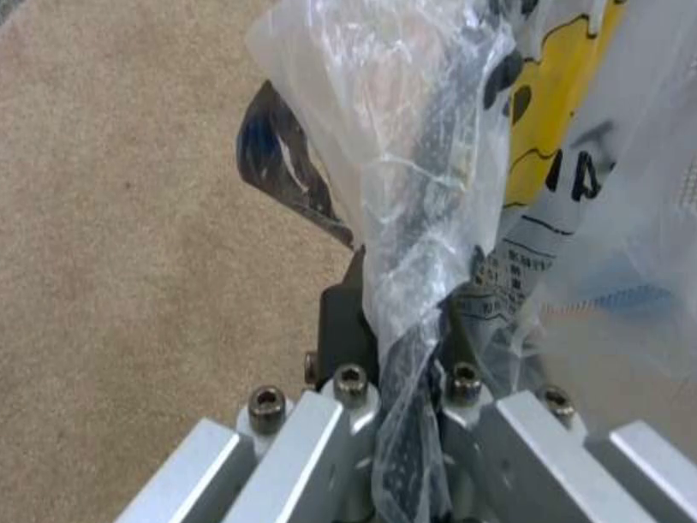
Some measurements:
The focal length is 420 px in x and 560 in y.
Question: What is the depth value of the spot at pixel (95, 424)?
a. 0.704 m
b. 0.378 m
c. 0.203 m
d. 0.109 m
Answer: b. 0.378 m

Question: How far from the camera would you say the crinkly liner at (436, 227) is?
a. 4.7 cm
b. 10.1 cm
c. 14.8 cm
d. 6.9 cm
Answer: b. 10.1 cm

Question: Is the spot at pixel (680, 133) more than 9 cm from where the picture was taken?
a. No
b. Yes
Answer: b. Yes

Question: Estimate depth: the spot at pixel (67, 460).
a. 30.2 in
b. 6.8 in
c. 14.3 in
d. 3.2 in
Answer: c. 14.3 in

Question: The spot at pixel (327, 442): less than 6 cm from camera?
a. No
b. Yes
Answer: a. No

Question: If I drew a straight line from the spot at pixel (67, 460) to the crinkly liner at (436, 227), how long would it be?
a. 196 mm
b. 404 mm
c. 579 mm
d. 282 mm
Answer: b. 404 mm

